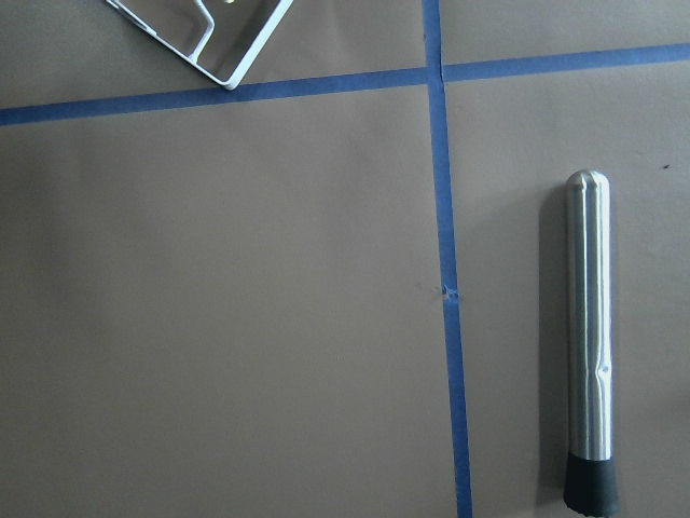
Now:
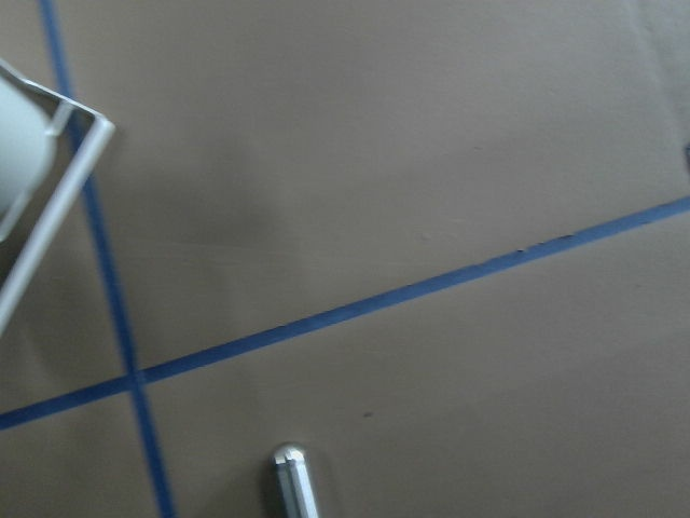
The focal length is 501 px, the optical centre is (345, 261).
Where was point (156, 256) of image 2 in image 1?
out of view
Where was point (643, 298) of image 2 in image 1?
out of view
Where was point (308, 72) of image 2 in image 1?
out of view
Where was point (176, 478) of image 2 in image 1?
[458, 185]
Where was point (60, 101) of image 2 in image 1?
out of view
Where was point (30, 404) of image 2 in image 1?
[324, 75]
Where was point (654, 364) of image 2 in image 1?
out of view
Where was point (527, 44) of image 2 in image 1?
out of view
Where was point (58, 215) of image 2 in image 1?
out of view
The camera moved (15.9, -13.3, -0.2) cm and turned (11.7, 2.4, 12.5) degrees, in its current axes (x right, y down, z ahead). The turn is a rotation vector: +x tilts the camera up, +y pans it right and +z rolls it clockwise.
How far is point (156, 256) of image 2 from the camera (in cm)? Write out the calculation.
In image 1: out of view, so can't triangulate
Estimated depth: about 33.2 cm
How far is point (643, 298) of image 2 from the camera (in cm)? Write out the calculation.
In image 1: out of view, so can't triangulate
Estimated depth: about 33.9 cm
